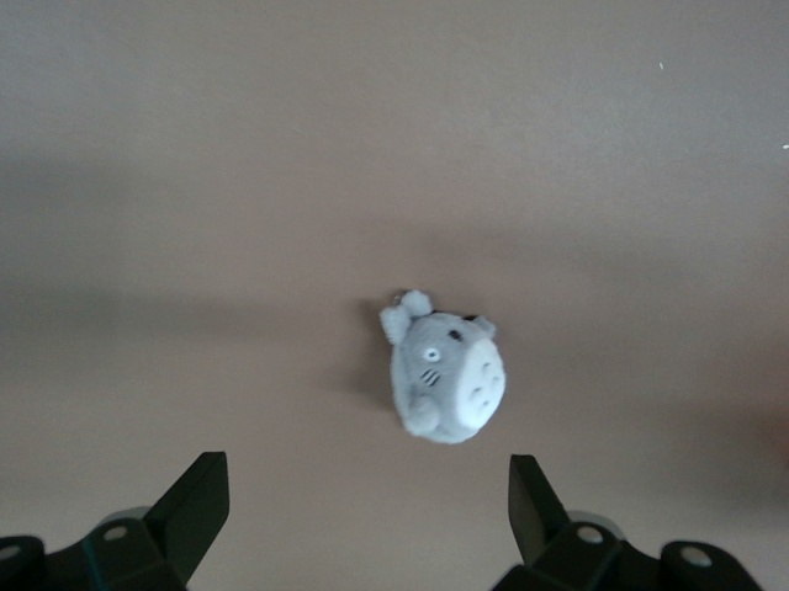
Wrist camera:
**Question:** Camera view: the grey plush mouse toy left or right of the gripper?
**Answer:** right

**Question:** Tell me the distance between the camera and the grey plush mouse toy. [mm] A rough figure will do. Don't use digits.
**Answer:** three hundred twenty-four millimetres

